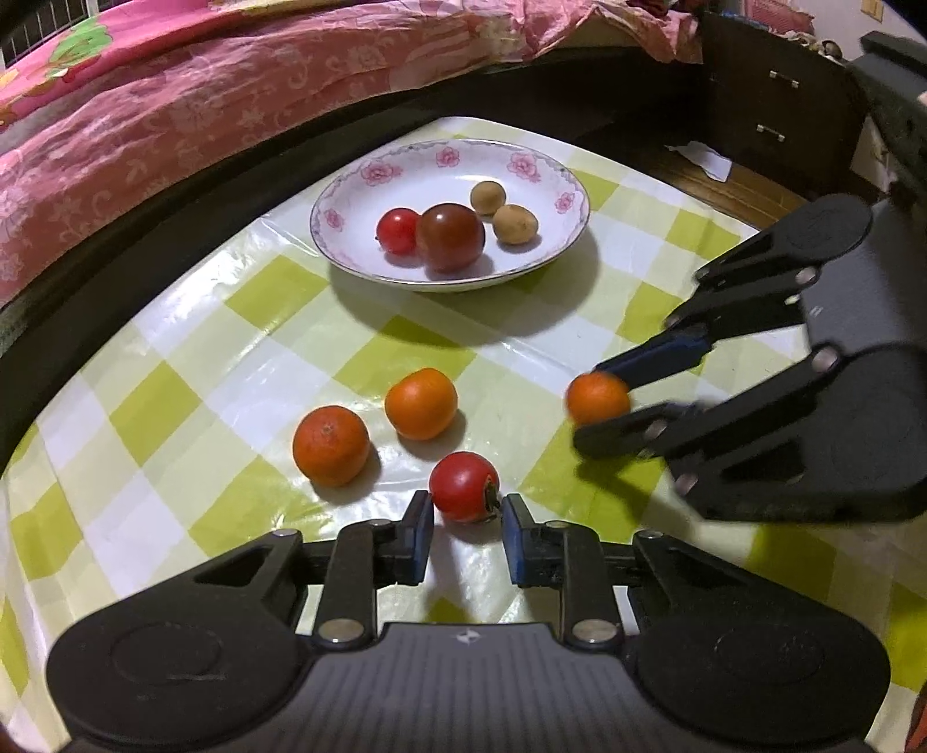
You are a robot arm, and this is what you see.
If the two were slid sideways, each keeping its distance from the camera, until they overlapped in the picture, which of the dark red round fruit at [452, 233] or the small red tomato at [464, 479] would be partly hidden?
The dark red round fruit.
If the camera moved only as far as the dark red round fruit at [452, 233] is away, would it still fall short of the small red tomato at [464, 479]?
No.
